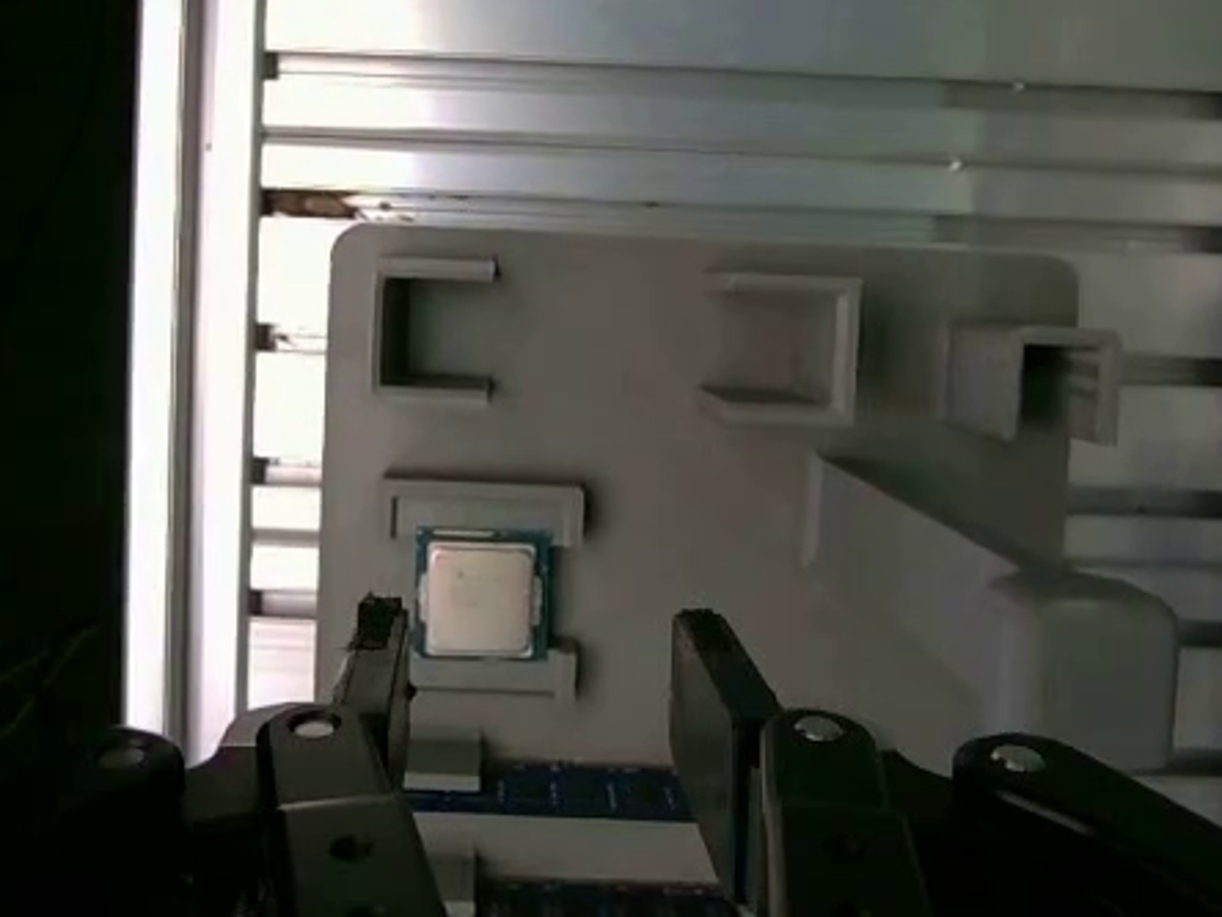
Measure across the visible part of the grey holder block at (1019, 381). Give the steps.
True size ≈ 4.3 cm
Edges: (948, 379), (1118, 385)
Size in pixels = sqrt((1118 - 948)^2 + (385 - 379)^2) = 170 px
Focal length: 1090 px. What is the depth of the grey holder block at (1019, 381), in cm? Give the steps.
Distance from the camera = focal length * true size / size in pixels = 1090 * 4.3 / 170 = 27.6 cm
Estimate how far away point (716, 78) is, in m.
0.320
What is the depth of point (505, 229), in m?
0.317
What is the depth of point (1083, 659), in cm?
17.8
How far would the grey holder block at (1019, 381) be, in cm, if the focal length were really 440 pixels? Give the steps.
Distance from the camera = focal length * true size / size in pixels = 440 * 4.3 / 170 = 11.1 cm
